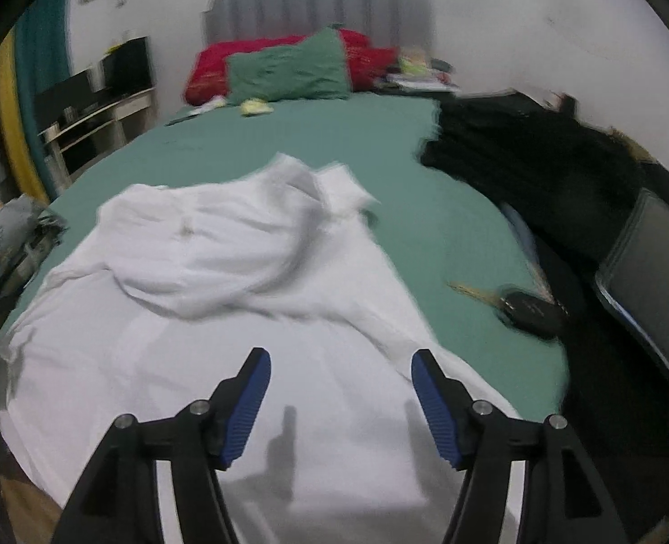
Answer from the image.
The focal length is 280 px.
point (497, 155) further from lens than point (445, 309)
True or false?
true
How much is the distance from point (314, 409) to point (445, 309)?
13.2 centimetres
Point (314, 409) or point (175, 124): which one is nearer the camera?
point (314, 409)
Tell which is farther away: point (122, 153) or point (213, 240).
point (122, 153)
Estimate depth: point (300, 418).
14.8 centimetres
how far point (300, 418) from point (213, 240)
18.4 centimetres
